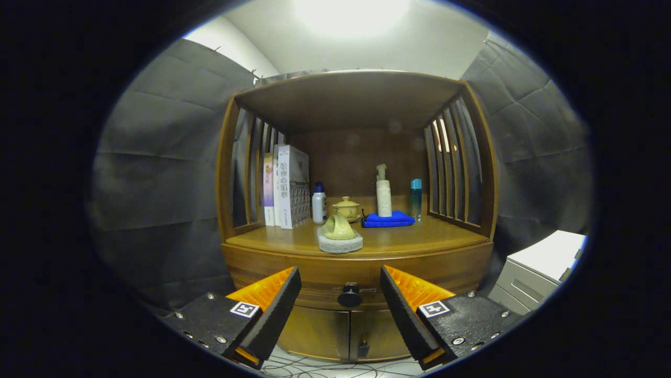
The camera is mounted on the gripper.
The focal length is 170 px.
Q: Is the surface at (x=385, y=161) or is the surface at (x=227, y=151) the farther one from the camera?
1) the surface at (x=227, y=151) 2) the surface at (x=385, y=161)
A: 2
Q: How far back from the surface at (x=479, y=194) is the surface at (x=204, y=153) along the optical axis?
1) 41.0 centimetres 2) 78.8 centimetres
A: 1
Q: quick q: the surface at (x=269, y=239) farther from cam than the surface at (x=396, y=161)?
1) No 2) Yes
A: 1
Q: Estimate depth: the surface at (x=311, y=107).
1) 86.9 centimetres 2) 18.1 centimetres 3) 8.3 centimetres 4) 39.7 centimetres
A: 4
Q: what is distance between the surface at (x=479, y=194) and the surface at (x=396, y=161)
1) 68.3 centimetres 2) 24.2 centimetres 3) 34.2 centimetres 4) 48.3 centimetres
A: 3
